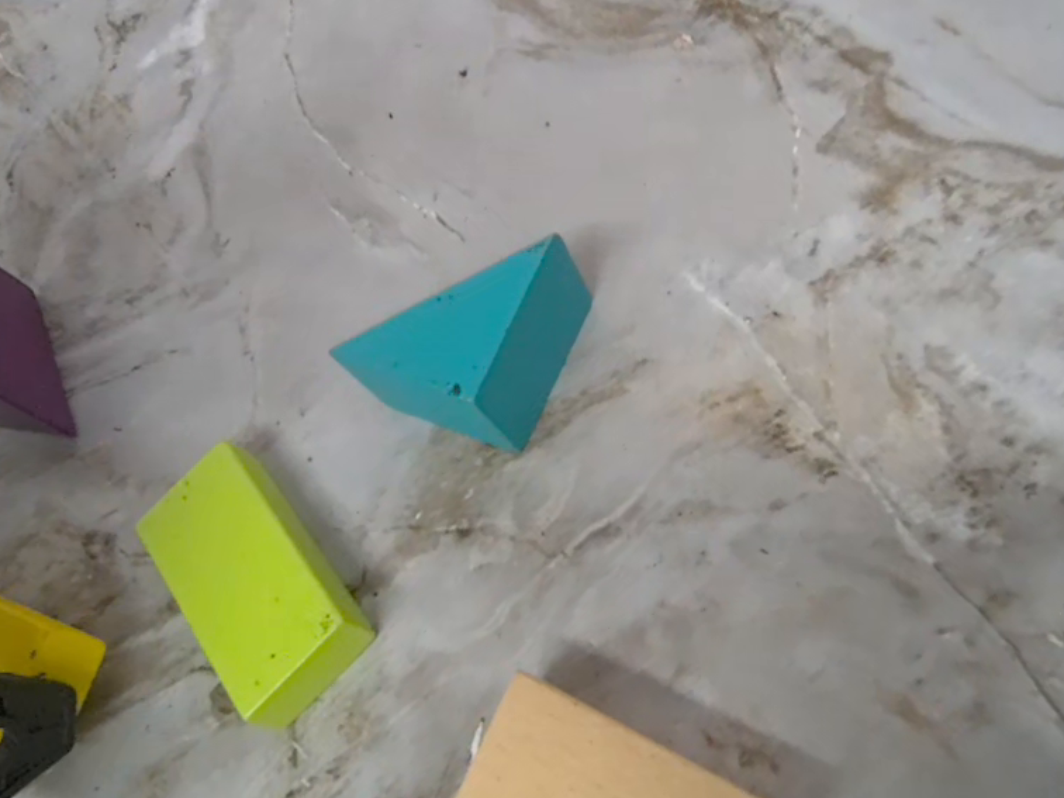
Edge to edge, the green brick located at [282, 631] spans 3 centimeters.
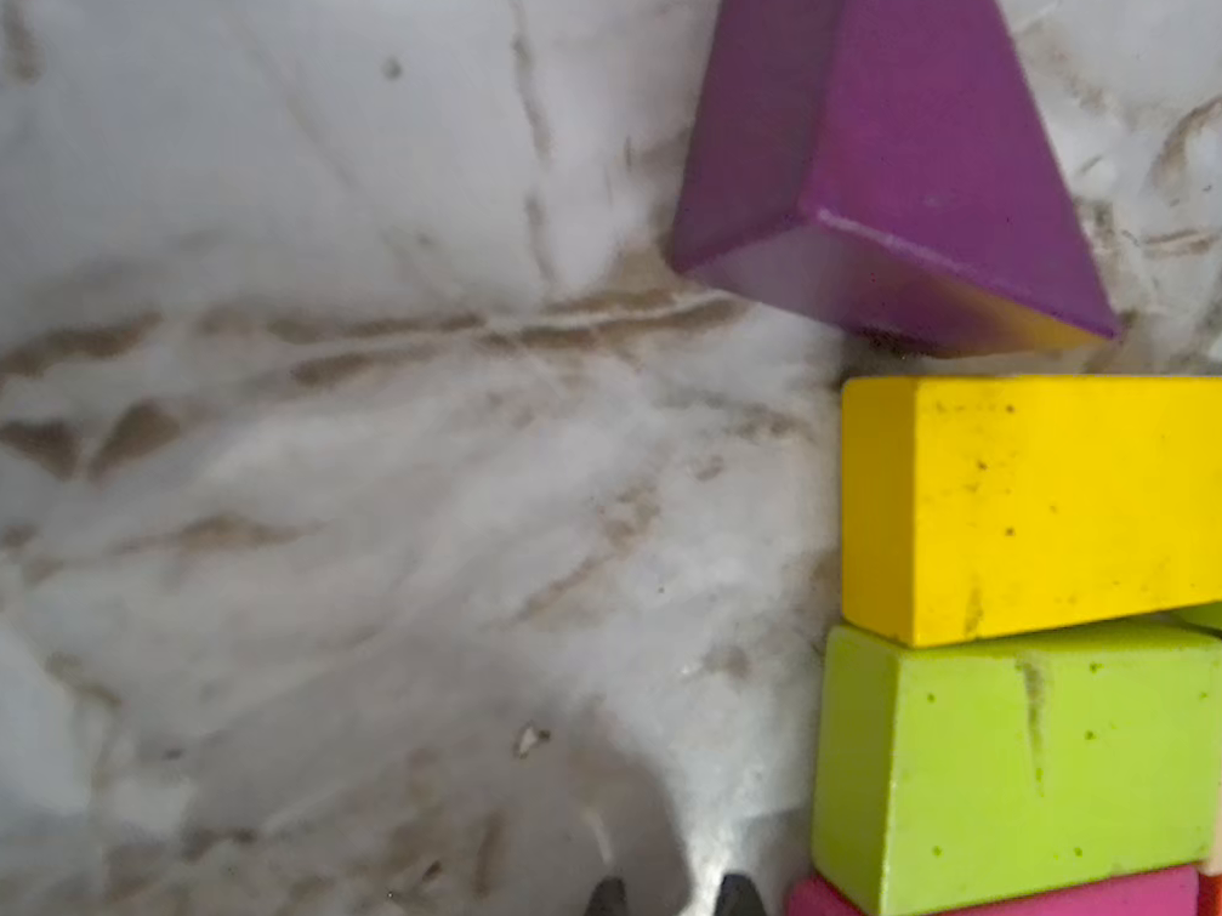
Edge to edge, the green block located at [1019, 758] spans 3 centimeters.
